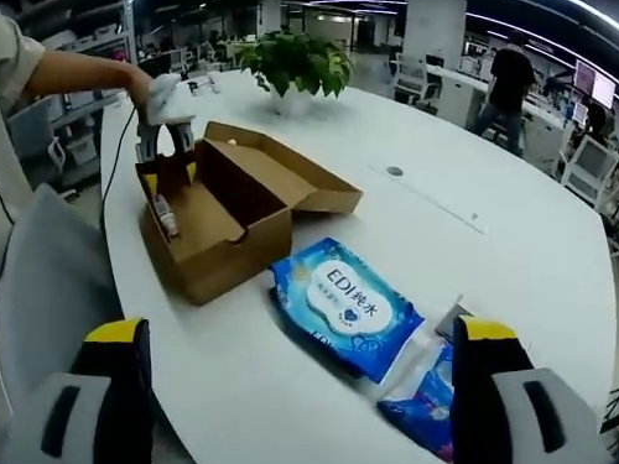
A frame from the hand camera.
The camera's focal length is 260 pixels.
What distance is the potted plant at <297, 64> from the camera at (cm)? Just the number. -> 66.0
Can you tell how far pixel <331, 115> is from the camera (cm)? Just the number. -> 83.6
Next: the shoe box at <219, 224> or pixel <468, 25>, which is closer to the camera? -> shoe box at <219, 224>
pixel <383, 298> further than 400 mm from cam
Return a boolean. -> false
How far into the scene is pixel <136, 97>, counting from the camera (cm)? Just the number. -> 30.8
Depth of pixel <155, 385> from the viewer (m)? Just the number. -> 0.223
